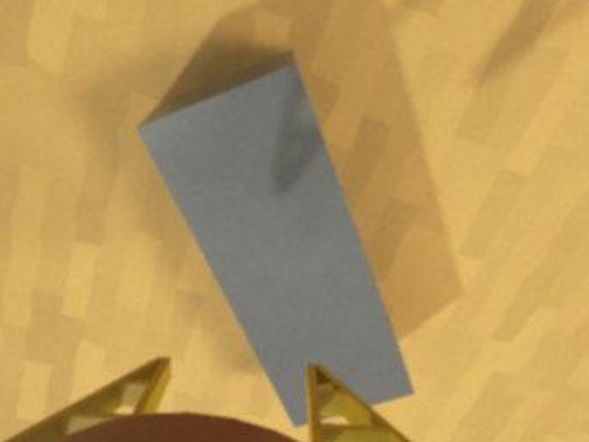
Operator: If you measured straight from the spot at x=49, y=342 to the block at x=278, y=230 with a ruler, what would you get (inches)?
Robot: approximately 4.6 in
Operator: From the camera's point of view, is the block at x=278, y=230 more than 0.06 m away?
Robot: yes
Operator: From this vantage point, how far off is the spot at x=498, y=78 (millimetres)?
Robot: approximately 161 mm
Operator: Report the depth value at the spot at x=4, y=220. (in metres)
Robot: approximately 0.177 m
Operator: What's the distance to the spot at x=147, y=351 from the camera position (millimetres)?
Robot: approximately 204 mm
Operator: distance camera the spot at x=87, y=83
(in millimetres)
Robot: approximately 158 mm
